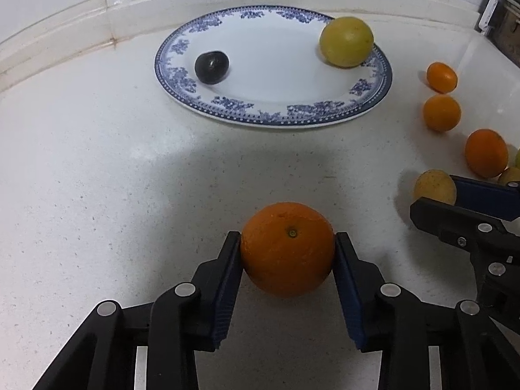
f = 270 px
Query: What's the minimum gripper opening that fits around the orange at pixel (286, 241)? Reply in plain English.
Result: The width across the orange at pixel (286, 241) works out to 37 millimeters.
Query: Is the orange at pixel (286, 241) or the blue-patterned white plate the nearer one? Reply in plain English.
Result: Between the blue-patterned white plate and the orange at pixel (286, 241), the nearer to the camera turns out to be the orange.
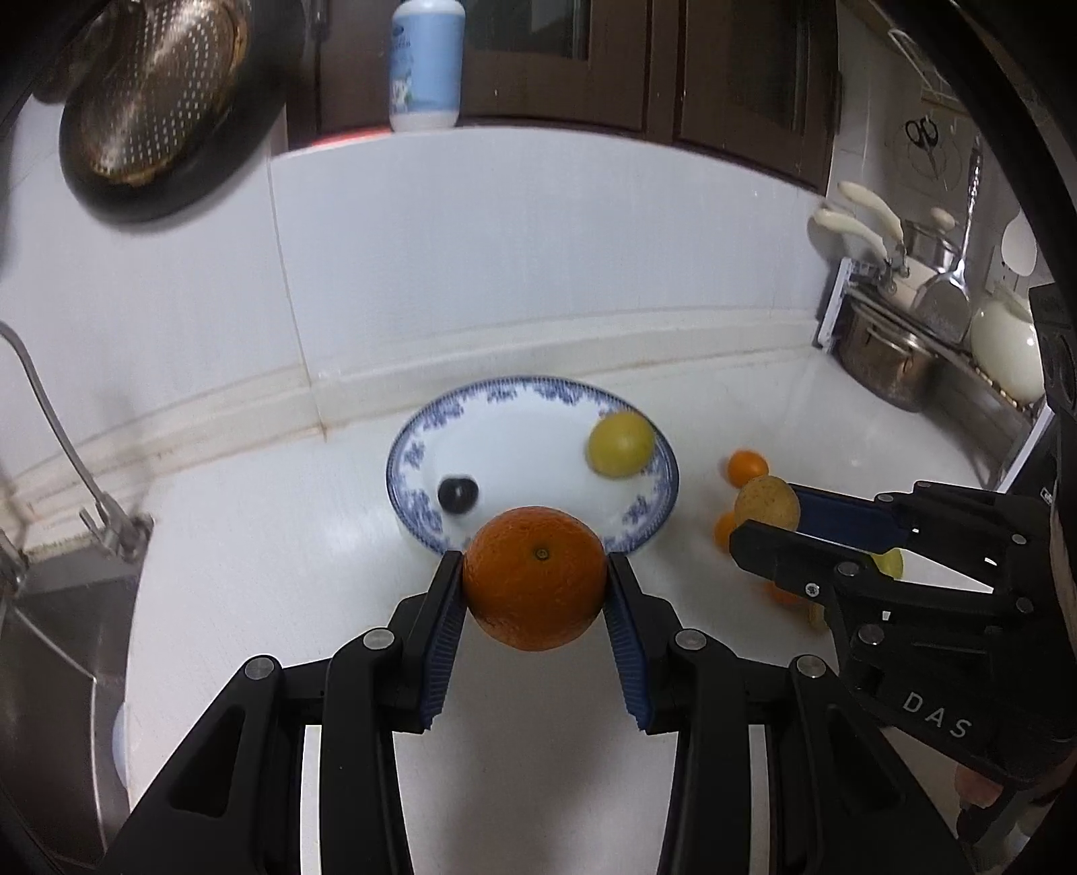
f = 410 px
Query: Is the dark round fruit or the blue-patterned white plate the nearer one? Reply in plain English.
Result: Between the blue-patterned white plate and the dark round fruit, the nearer to the camera turns out to be the dark round fruit.
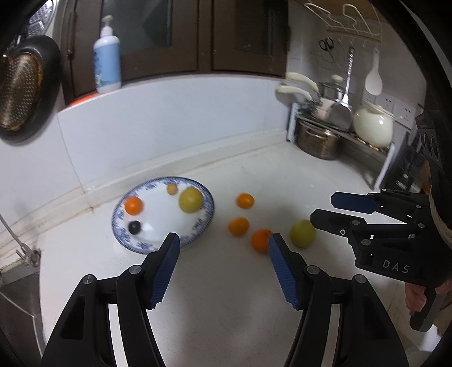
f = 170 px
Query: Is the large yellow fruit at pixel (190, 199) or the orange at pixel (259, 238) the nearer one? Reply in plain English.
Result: Between the orange at pixel (259, 238) and the large yellow fruit at pixel (190, 199), the nearer to the camera turns out to be the orange.
